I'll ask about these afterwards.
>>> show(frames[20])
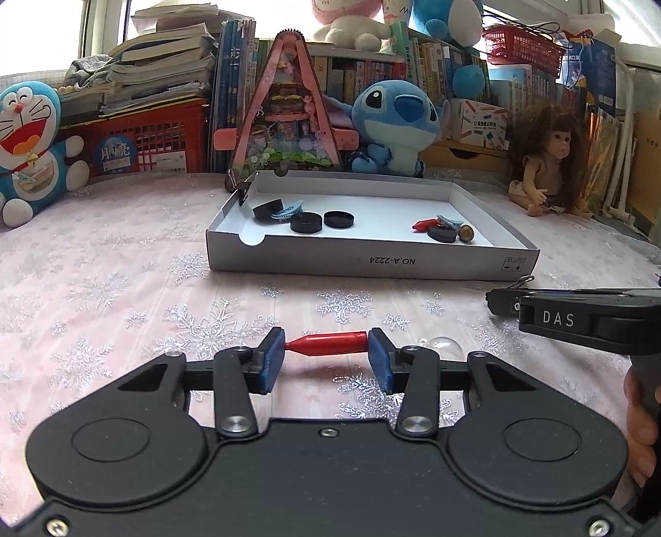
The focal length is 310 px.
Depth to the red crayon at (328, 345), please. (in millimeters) 155 millimetres
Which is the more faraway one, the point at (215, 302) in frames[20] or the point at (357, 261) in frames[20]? the point at (357, 261) in frames[20]
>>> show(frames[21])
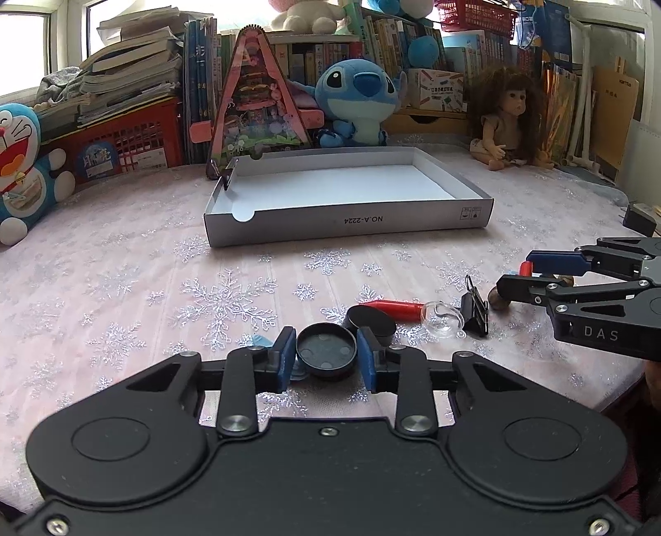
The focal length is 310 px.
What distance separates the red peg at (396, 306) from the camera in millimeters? 206 millimetres
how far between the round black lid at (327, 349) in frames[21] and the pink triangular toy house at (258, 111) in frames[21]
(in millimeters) 426 millimetres
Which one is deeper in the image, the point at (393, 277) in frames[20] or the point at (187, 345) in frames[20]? the point at (393, 277) in frames[20]
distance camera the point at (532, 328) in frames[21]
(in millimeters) 194 millimetres
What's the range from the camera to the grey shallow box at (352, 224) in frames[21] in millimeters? 292 millimetres
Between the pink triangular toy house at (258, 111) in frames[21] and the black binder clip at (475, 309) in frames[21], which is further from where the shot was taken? the pink triangular toy house
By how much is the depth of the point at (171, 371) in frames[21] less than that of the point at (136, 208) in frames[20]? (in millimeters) 275 millimetres
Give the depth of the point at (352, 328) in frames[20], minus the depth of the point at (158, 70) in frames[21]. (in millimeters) -209 millimetres
